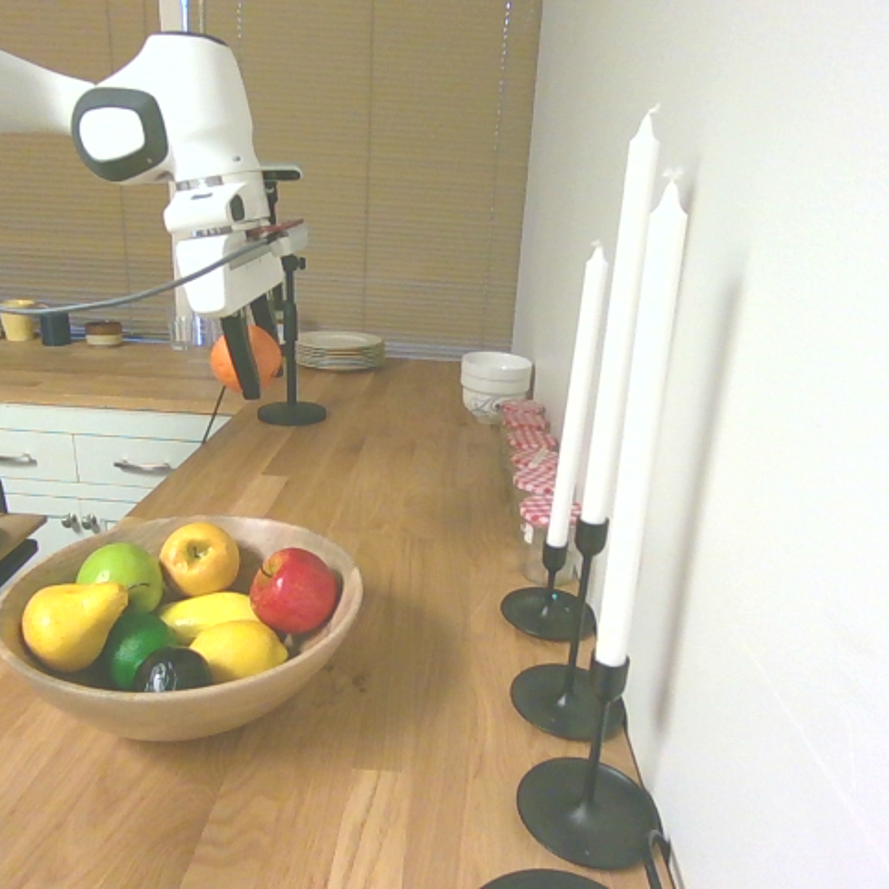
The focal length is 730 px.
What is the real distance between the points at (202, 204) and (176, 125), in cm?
8.3
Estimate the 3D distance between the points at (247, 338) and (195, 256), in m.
0.105
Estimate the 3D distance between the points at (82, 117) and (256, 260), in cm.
20.1
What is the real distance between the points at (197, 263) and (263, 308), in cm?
14.4
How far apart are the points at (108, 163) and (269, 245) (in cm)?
18.3
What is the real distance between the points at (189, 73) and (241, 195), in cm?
11.1
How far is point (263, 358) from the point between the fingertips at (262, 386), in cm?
3.9
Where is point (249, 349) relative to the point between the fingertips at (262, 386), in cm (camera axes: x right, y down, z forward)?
-0.2, -3.3, -5.8
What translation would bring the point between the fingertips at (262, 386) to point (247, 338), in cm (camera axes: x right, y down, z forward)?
-0.3, -4.4, -6.1
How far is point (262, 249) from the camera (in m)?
0.784
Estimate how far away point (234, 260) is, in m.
0.705
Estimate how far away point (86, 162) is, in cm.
70.0
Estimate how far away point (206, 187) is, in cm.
68.3
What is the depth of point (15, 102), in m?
0.779
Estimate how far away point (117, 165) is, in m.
0.689
